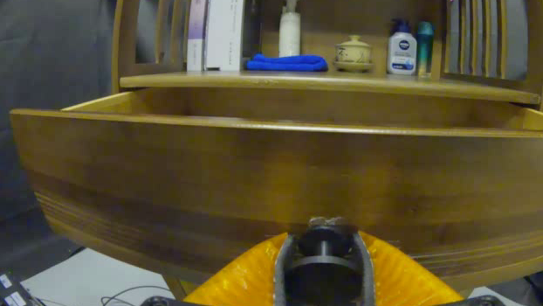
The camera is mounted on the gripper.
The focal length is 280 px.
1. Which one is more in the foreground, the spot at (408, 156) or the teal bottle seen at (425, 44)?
The spot at (408, 156).
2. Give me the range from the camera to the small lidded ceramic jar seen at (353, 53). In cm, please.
48.9 centimetres.
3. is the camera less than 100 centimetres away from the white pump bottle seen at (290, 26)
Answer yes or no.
Yes.
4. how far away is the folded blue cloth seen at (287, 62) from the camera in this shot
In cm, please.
45.7 centimetres.
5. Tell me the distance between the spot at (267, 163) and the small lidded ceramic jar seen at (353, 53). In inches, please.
17.5 inches.
